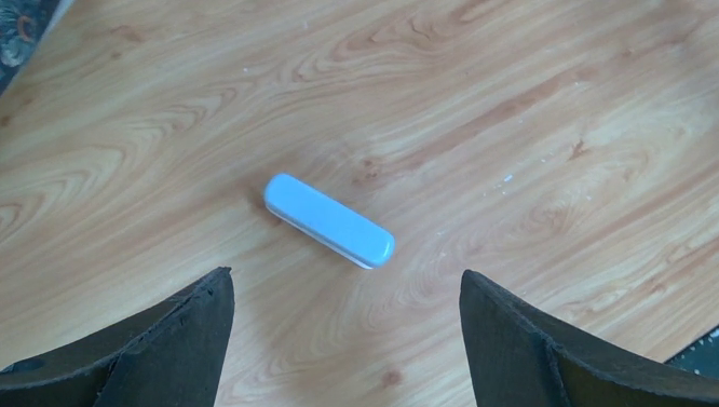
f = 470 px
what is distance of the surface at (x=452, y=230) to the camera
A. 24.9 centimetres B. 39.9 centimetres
B
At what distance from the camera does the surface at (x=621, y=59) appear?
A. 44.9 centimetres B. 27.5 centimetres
A
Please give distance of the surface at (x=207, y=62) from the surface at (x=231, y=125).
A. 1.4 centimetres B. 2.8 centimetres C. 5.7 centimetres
C
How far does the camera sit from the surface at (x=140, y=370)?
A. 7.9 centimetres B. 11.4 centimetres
A
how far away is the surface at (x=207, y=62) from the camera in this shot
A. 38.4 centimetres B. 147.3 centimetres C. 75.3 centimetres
A
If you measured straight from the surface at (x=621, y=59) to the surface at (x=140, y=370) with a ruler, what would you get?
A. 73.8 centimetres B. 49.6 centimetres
B
